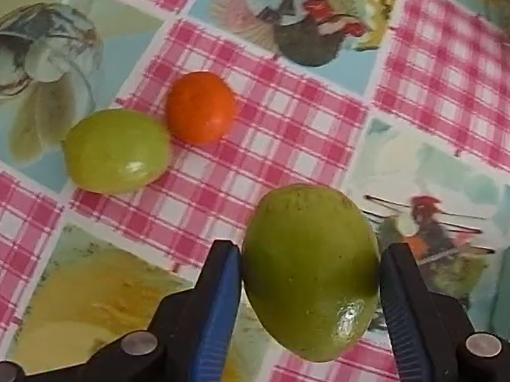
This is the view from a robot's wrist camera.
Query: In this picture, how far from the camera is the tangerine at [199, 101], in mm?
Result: around 219 millimeters
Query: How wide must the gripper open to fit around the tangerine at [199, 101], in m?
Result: around 0.034 meters
